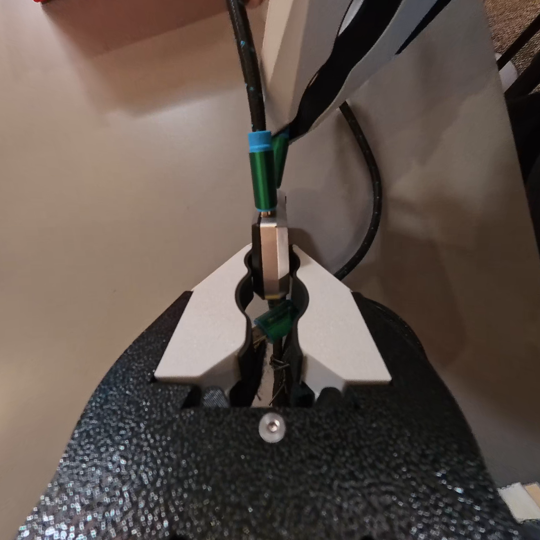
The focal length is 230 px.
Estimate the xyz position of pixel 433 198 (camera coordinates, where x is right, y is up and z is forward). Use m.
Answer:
(0.130, 0.057, 0.181)

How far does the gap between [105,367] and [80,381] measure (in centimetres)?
3.1

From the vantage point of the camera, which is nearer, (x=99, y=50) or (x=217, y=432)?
(x=217, y=432)

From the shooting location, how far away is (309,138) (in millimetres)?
195

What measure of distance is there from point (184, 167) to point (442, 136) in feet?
0.720

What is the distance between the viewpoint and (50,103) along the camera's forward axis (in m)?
0.231

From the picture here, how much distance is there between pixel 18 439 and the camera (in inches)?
8.99

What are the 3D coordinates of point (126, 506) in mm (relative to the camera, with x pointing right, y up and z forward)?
(-25, -41, 39)

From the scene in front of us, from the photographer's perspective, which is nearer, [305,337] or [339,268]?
[305,337]

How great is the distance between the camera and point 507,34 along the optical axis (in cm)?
81.8

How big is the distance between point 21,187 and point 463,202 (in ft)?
1.357

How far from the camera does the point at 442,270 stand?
0.587ft

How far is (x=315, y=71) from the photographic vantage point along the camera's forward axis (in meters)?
0.090

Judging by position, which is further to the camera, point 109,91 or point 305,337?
point 109,91

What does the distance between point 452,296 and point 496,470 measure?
13.3cm

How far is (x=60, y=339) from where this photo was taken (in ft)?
0.736

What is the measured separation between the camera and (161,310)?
211mm

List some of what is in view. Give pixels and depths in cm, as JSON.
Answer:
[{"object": "switch", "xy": [270, 257], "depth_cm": 10.4}, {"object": "beige desk", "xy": [117, 204], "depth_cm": 21.9}]
